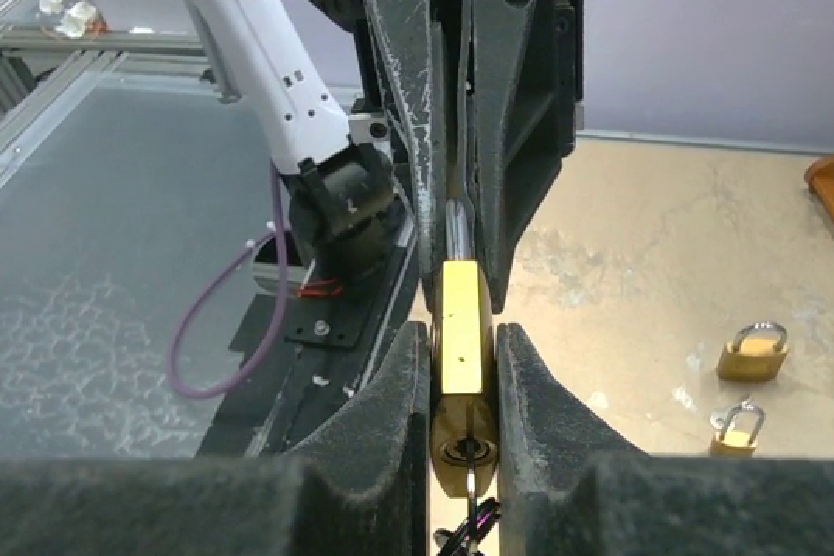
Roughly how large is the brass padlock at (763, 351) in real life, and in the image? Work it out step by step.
Actual span ≈ 4.9 cm
Edge pixels: (724, 351), (788, 351)
Span in the image = 788 - 724 = 64 px
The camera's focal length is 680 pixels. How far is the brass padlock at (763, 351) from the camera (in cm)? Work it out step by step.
Depth = focal length · actual span / span in the image = 680 · 4.9 / 64 = 52.1 cm
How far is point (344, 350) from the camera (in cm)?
60.1
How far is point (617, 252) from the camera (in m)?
0.666
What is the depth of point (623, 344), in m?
0.596
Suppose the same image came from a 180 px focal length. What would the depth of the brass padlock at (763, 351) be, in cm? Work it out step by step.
Depth = focal length · actual span / span in the image = 180 · 4.9 / 64 = 13.8 cm
